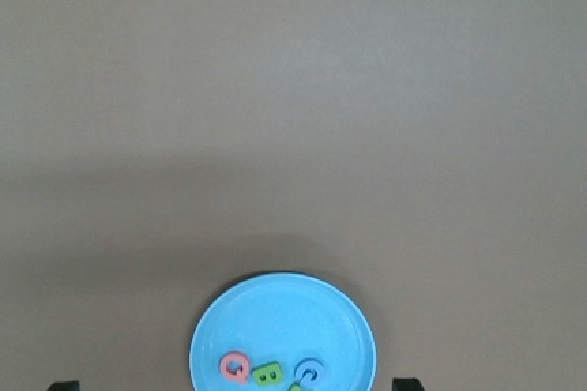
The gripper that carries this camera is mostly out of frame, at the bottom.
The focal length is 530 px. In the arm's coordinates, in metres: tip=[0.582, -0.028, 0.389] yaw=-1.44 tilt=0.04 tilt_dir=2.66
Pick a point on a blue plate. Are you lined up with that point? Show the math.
Blue plate: at (282, 339)
Spot straight below the gripper: (265, 199)
Offset right in the image ≈ 0.017 m
Offset up in the image ≈ -0.155 m
Image right, in the arm's axes = (cos(yaw), sin(yaw)) = (cos(-1.44), sin(-1.44)) = (0.130, -0.991)
Image up, in the arm's axes = (-sin(yaw), cos(yaw)) = (0.991, 0.130)
Move = offset right · image right + offset up · image up = 0.017 · (0.130, -0.991) + (-0.155) · (0.991, 0.130) = (-0.151, -0.037) m
Goal = tip + move = (0.582, -0.028) + (-0.151, -0.037) = (0.431, -0.065) m
Length of the move = √((-0.151)² + (-0.037)²) = 0.155 m
Lined up (within 0.02 m)? 0.155 ≥ 0.02, so no
